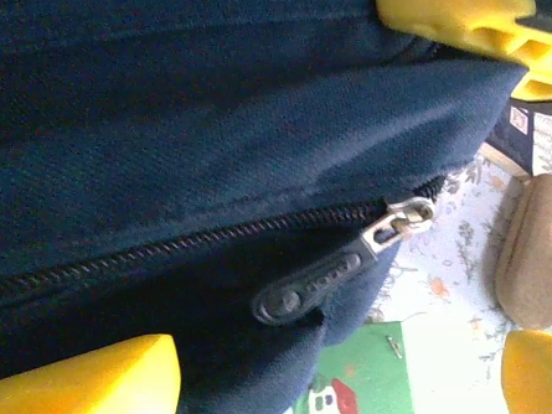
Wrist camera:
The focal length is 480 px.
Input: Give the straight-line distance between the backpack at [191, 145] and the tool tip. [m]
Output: about 0.049 m
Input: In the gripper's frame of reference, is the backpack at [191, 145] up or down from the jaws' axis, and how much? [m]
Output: up by 0.040 m
